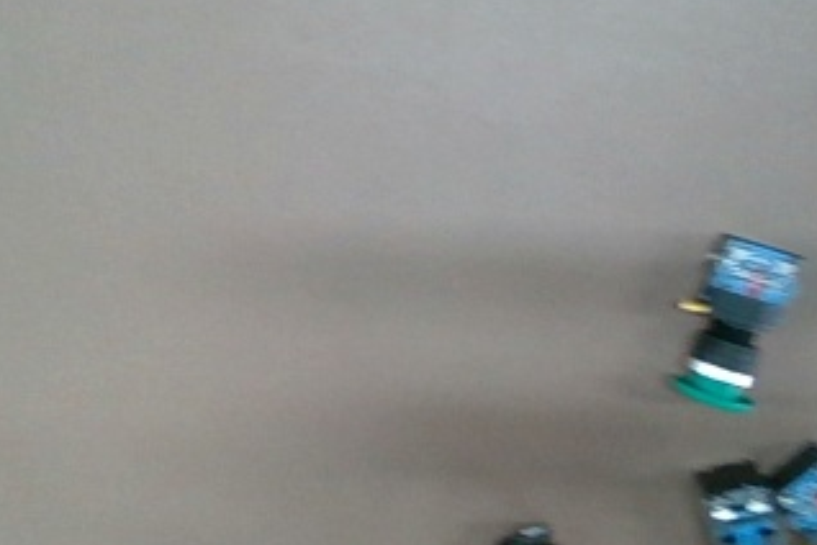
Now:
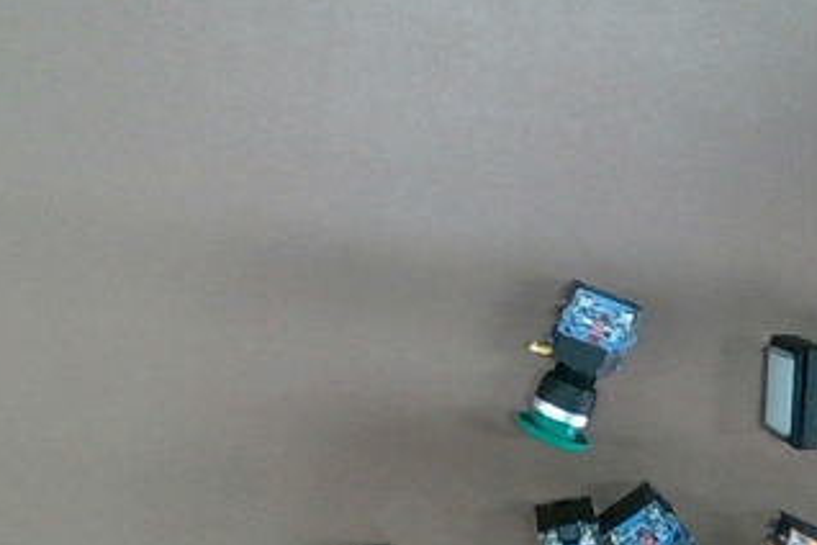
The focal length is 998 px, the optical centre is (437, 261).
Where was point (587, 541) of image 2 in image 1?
[758, 505]
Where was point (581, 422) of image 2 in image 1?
[745, 381]
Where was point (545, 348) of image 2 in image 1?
[700, 306]
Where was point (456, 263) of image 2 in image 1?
[597, 224]
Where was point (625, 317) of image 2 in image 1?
[782, 267]
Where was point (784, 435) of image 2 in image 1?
out of view
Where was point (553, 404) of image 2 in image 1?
[713, 364]
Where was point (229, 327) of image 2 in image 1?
[365, 309]
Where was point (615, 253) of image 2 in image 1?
[766, 201]
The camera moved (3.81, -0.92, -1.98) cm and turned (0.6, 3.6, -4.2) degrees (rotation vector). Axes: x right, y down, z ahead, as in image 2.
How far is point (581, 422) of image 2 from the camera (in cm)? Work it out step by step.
Same point in image 1: (745, 381)
Lens distortion: small
Corrected for the turn = (745, 381) rotated by (-0.6, -3.6, 4.2) degrees = (668, 409)
Shift in x = 668 - 581 = 87 px
Pixels from centre = 668 - 437 = 231 px
Depth = (focal length · move right - pixels from centre · move ahead) / shift = (998 · 3.81 - 231 · (-1.98)) / 87 = (3802.38 - (-457.38)) / 87 = 4259.76 / 87 = 49.0 cm
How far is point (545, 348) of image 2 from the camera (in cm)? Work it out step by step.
Same point in image 1: (700, 306)
Lens distortion: small
Corrected for the turn = (700, 306) rotated by (-0.6, -3.6, 4.2) degrees = (630, 332)
Shift in x = 630 - 545 = 85 px
Pixels from centre = 630 - 437 = 193 px
Depth = (focal length · move right - pixels from centre · move ahead) / shift = (998 · 3.81 - 193 · (-1.98)) / 85 = (3802.38 - (-382.14)) / 85 = 4184.52 / 85 = 49.2 cm
